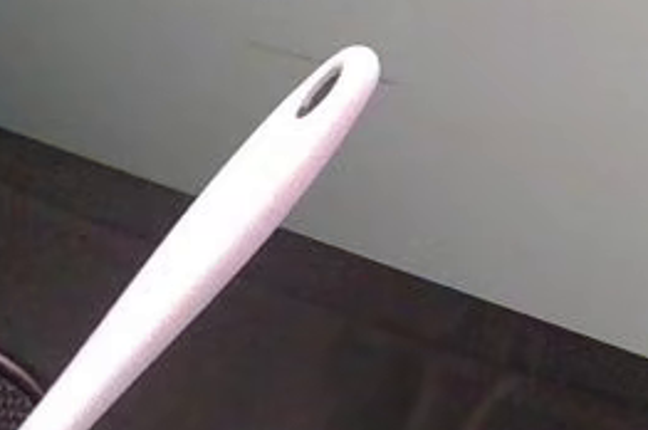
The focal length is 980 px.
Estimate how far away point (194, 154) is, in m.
0.811
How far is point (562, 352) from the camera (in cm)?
38.8
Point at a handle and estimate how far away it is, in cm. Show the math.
Location: (275, 164)
Edge pixels: (110, 309), (160, 350)
Span in pixels = sqrt((160 - 110)^2 + (350 - 309)^2) = 65 px
Physical span: about 1.1 cm
Depth = focal length * physical span / span in pixels = 980 * 1.1 / 65 = 16.6 cm
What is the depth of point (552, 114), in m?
0.690
